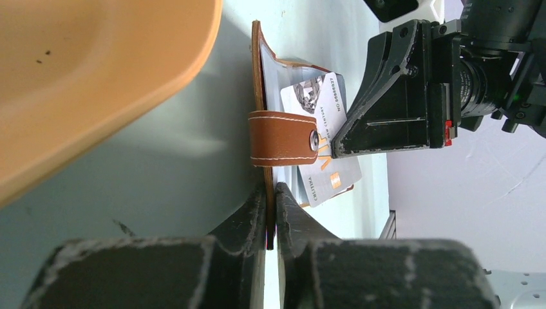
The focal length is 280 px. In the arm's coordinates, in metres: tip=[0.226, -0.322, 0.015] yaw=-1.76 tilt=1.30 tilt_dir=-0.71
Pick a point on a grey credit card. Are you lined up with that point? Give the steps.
Grey credit card: at (334, 180)
Where the gripper would land if it went straight down: (253, 188)
Error right in the picture ≈ 0.068 m
Error up in the picture ≈ 0.005 m
Picture right, in the arm's axes = (cos(yaw), sin(yaw)) = (cos(-1.76), sin(-1.76)) = (-0.188, -0.982)
Picture up, in the arm's axes = (-sin(yaw), cos(yaw)) = (0.982, -0.188)
Move = error right · picture right + error up · picture up = 0.068 · (-0.188, -0.982) + 0.005 · (0.982, -0.188) = (-0.008, -0.068) m
New position = tip + move = (0.226, -0.322) + (-0.008, -0.068) = (0.218, -0.390) m
Length of the move = √((-0.008)² + (-0.068)²) = 0.068 m
Lined up (within 0.02 m)? 0.068 ≥ 0.02, so no
